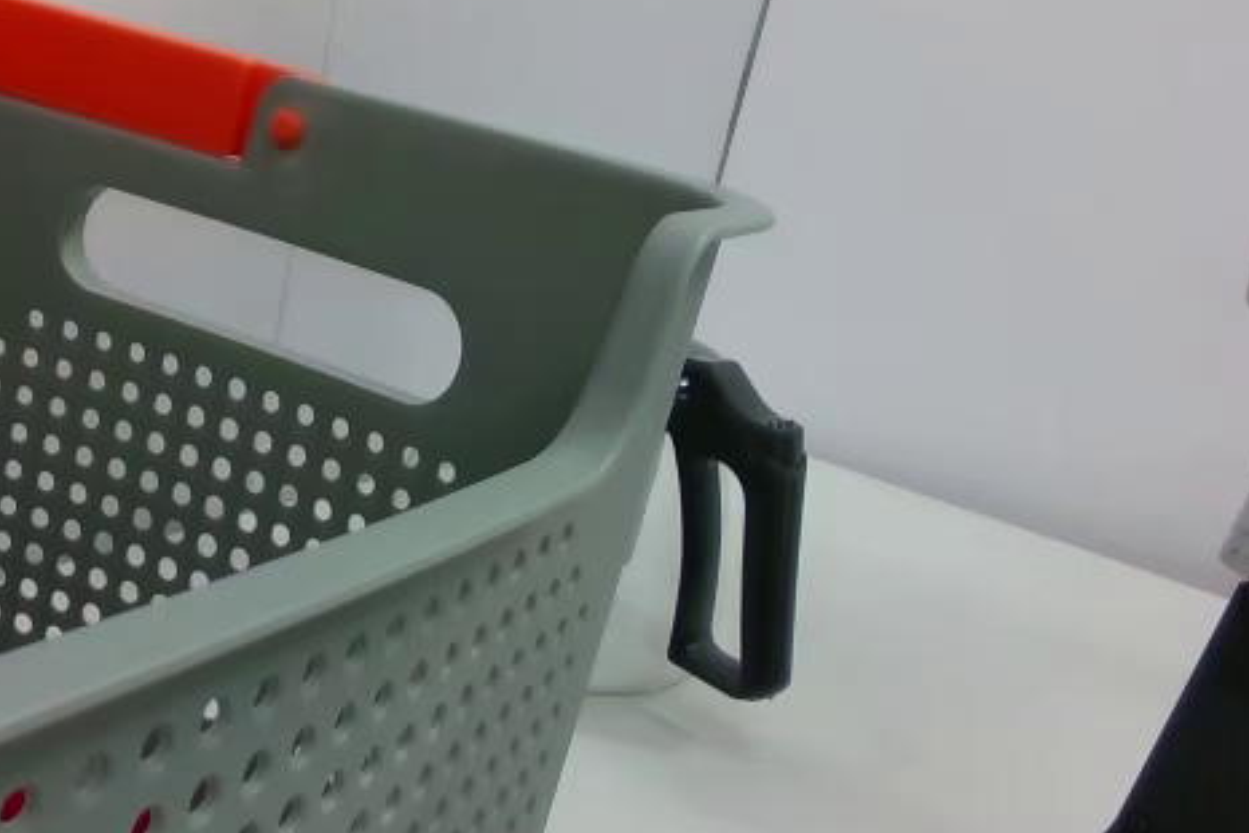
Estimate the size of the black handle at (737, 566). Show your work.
Physical span ≈ 10.6 cm
Edges: (737, 365), (737, 697)
Span in the image = 697 - 365 = 332 px
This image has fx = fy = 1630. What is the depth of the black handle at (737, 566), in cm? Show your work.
Distance = focal length * physical span / span in the image = 1630 * 10.6 / 332 = 52.0 cm
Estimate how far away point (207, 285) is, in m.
0.645
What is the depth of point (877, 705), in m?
0.595
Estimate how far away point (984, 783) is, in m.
0.551
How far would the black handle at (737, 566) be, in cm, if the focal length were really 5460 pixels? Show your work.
Distance = focal length * physical span / span in the image = 5460 * 10.6 / 332 = 174.3 cm
